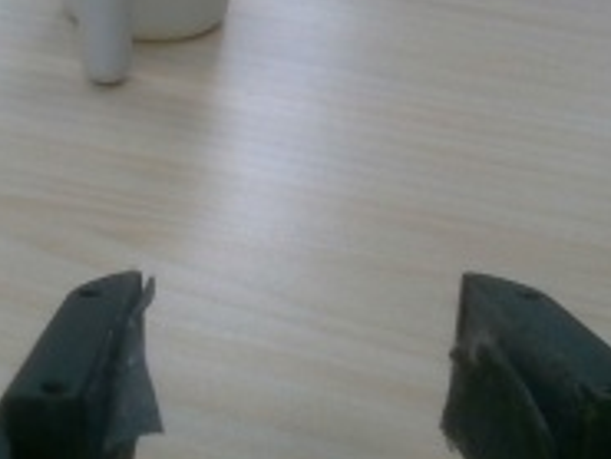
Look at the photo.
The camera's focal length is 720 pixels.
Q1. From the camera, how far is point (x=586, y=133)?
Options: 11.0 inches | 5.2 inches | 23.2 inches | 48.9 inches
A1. 11.0 inches

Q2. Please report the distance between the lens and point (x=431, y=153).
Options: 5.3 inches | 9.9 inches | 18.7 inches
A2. 9.9 inches

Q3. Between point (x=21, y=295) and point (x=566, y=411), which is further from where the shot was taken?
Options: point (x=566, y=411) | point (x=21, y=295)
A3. point (x=21, y=295)

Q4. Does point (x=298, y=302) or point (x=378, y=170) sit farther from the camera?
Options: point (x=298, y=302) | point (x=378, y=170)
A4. point (x=378, y=170)

